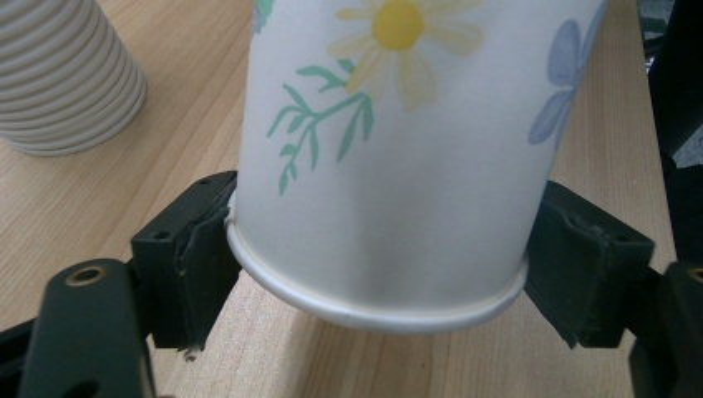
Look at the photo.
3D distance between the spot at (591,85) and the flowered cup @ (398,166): 193 mm.
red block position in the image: Red block not visible.
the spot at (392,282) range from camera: 64 mm.
